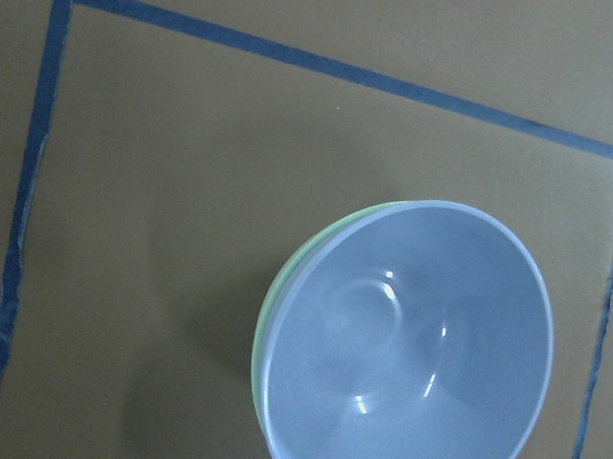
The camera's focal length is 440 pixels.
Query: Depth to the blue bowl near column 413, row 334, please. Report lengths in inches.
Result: 10.5 inches, roughly.
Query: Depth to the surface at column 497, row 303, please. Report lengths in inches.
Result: 9.8 inches, roughly.
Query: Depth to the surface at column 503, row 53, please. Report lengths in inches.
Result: 12.1 inches, roughly.
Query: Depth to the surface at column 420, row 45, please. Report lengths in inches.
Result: 11.4 inches, roughly.
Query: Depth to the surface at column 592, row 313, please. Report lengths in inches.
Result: 13.2 inches, roughly.
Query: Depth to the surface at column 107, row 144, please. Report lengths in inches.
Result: 9.5 inches, roughly.
